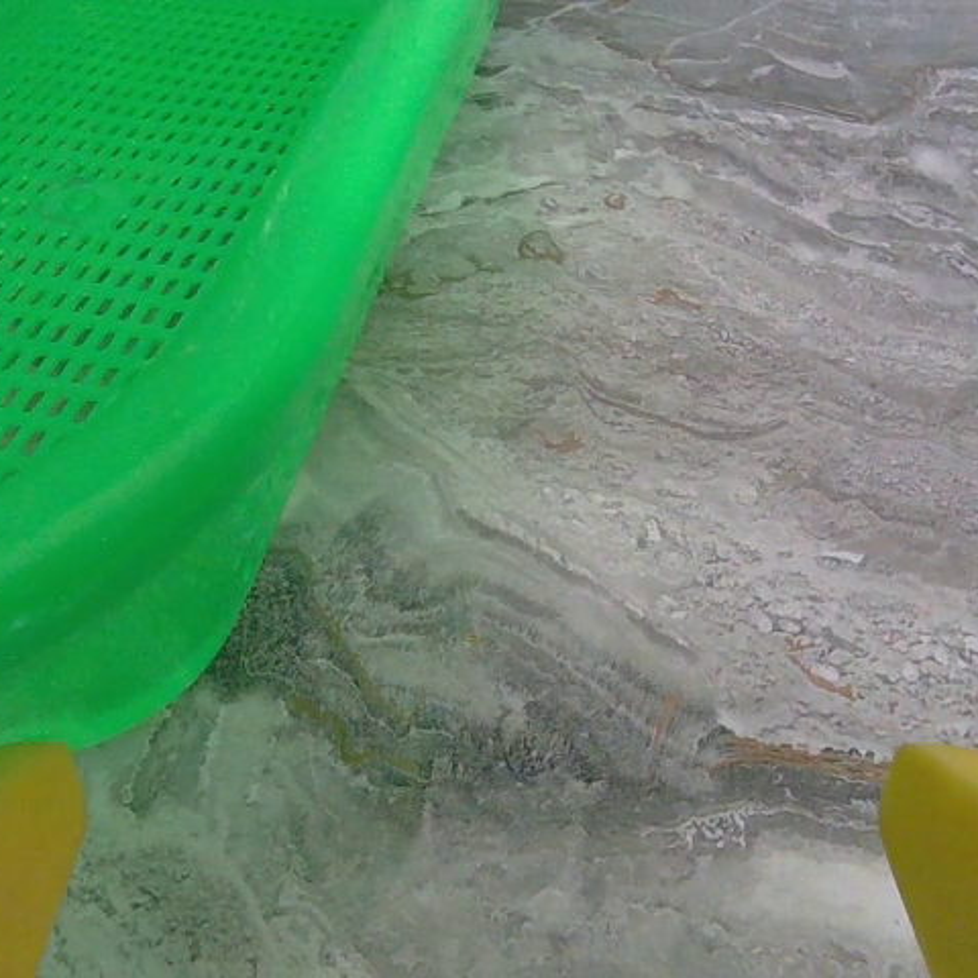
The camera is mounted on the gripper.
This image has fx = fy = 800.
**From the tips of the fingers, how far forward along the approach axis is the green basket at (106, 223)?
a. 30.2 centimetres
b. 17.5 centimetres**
b

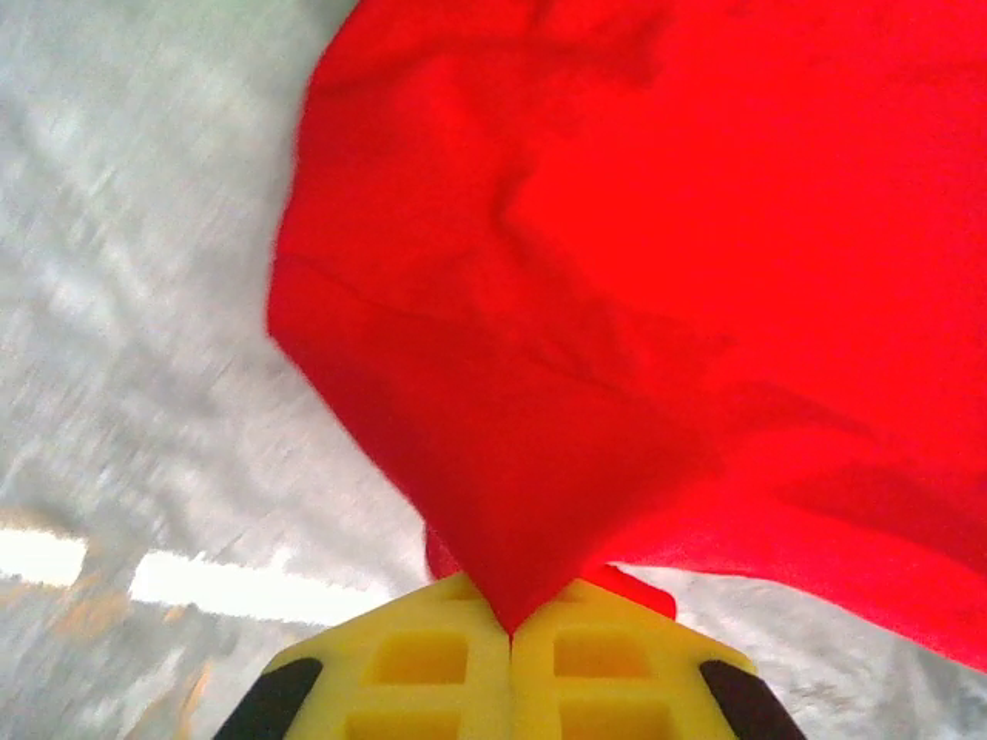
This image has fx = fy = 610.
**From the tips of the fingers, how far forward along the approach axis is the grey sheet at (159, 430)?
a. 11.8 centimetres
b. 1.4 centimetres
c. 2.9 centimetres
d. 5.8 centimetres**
a

